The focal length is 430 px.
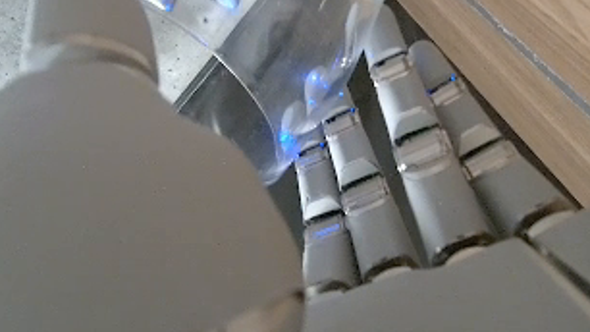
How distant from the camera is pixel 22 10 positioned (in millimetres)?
893

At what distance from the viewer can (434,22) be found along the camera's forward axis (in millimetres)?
548

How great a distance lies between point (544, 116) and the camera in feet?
1.258

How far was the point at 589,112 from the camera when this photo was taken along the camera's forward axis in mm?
283

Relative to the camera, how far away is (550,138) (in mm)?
415

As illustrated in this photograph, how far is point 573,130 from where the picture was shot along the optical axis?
33.5cm

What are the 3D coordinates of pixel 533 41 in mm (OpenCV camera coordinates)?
(167, -80, 289)

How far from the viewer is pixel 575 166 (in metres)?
0.397

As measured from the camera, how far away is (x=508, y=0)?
0.933 feet

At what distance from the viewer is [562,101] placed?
31.3cm
